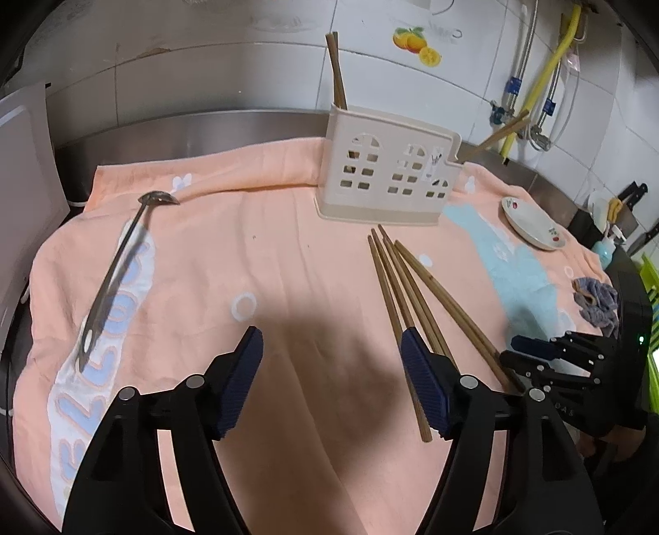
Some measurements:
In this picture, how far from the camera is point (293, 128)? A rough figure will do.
about 33 cm
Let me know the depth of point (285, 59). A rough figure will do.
about 27 cm
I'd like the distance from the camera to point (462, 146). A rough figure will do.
about 42 cm
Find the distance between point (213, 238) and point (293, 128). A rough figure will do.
about 20 cm
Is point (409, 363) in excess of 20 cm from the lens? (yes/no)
no
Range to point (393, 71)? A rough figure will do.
about 31 cm
